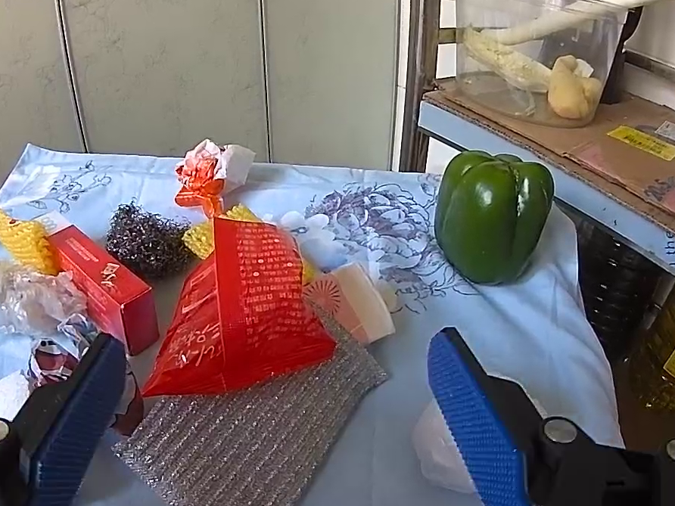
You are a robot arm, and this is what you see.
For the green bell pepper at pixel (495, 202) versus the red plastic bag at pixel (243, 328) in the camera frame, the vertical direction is up.
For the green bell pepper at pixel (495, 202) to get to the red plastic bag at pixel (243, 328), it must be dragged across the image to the left.
